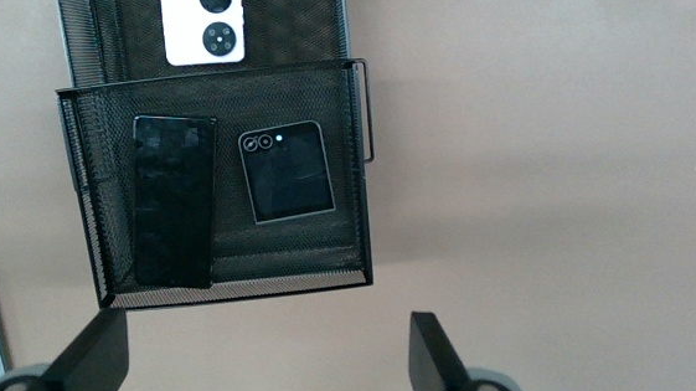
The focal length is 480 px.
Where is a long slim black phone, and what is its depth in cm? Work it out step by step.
Position in the image: (175, 147)
Edges: (174, 117), (174, 286)
Span in pixels = 286 − 117 = 169 px
Actual span ≈ 15.3 cm
Depth = focal length × actual span / span in pixels = 480 × 15.3 / 169 = 43.5 cm
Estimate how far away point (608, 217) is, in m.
0.58
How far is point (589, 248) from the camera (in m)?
0.58
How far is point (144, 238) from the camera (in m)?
0.42
